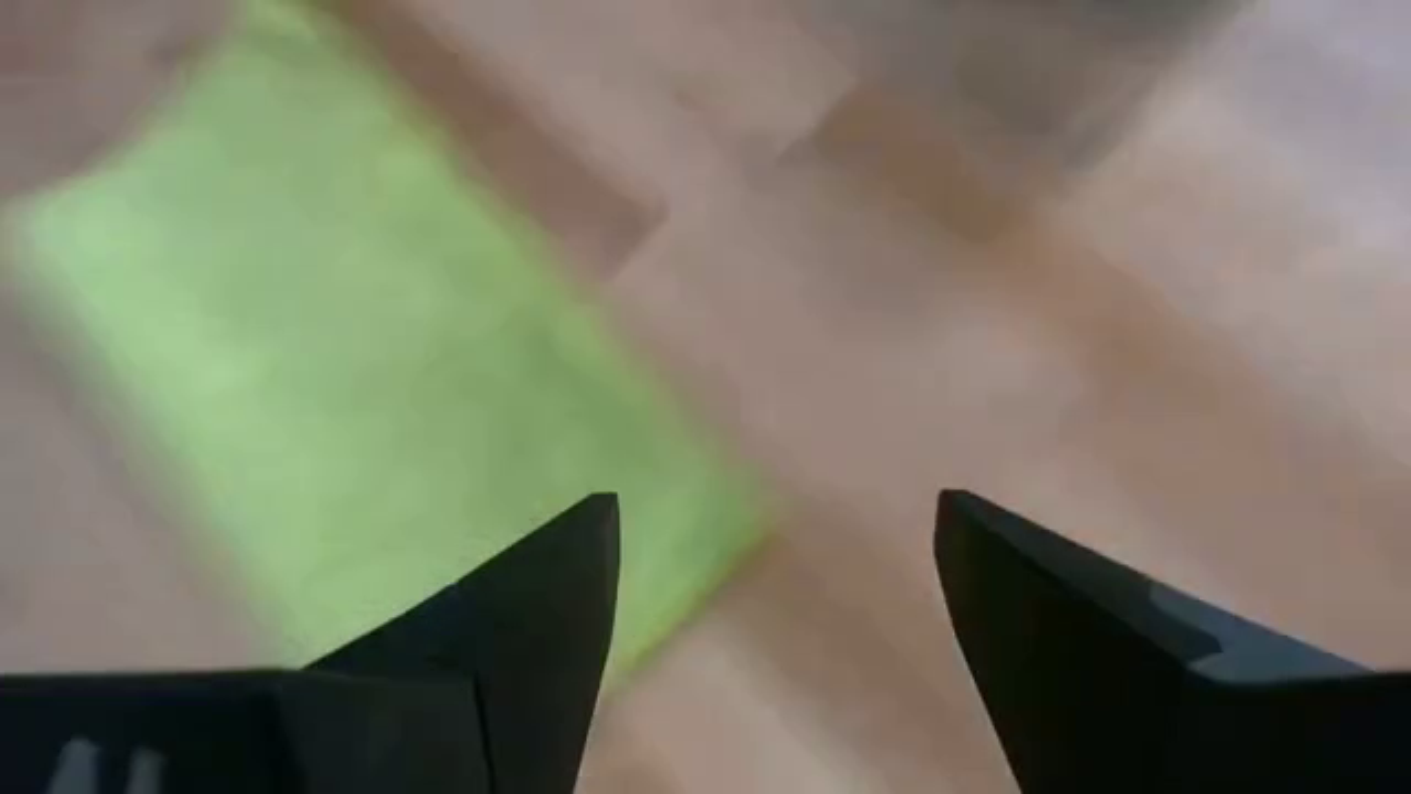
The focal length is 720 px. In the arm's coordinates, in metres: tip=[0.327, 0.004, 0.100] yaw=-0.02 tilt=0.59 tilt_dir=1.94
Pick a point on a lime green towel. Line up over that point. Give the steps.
Lime green towel: pixel (380, 395)
Going straight down, the gripper lands at: (840, 524)
Gap right in the picture ≈ -0.158 m
Gap up in the picture ≈ 0.043 m
Picture right, in the arm's axes = (cos(yaw), sin(yaw)) = (cos(-0.02), sin(-0.02)) = (1.000, -0.020)
Picture up, in the arm's axes = (-sin(yaw), cos(yaw)) = (0.020, 1.000)
Move = gap right × picture right + gap up × picture up = -0.158 × (1.000, -0.020) + 0.043 × (0.020, 1.000) = (-0.157, 0.046) m
New position = tip + move = (0.327, 0.004) + (-0.157, 0.046) = (0.170, 0.050) m
Distance to move = √((-0.157)² + 0.046²) = 0.164 m
Lined up before the move (within 0.02 m)? 0.164 ≥ 0.02, so no
